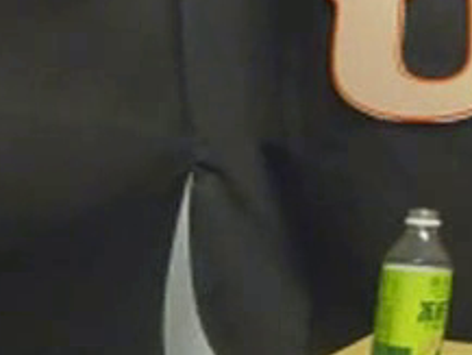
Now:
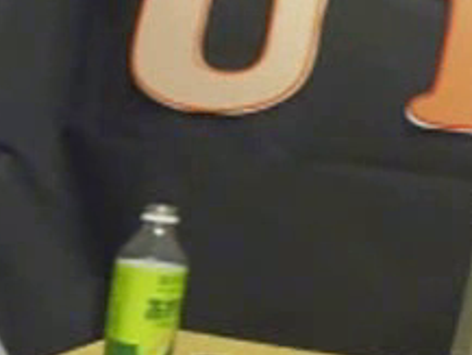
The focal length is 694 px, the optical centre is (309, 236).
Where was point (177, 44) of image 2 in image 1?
[377, 56]
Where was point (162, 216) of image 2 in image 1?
[425, 220]
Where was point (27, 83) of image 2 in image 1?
[226, 104]
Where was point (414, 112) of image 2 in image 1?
out of view
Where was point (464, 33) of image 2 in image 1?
out of view
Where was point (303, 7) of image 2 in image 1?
out of view
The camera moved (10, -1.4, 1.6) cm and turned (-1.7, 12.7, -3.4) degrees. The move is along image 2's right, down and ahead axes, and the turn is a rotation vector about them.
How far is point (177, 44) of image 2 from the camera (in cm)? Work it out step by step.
Same point in image 1: (377, 56)
Lens distortion: too large to triangulate
Depth by eye ≈ 102.2 cm
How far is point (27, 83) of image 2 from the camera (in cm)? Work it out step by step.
Same point in image 1: (226, 104)
Lens distortion: too large to triangulate
Depth by eye ≈ 109.5 cm
